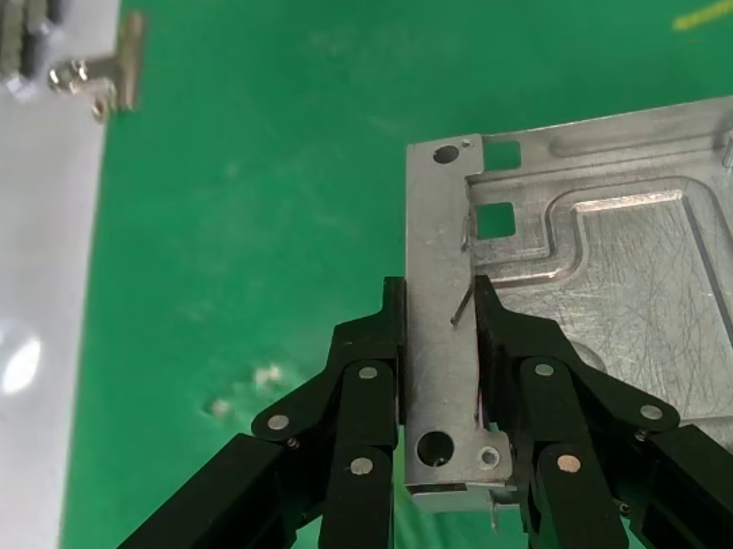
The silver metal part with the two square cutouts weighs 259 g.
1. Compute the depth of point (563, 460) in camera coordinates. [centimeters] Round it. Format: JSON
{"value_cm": 9}
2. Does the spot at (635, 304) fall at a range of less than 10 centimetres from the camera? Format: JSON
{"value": false}
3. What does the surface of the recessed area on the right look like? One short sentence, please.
It is covered in fine, criss-crossing scratches.
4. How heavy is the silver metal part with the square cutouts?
It weighs 259 g.
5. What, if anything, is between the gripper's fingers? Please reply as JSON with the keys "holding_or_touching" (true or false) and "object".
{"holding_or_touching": true, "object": "the edge strip of a silver metal panel or tray"}
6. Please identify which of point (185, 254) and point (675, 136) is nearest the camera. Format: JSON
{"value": "point (675, 136)"}
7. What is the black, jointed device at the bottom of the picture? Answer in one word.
Gripper
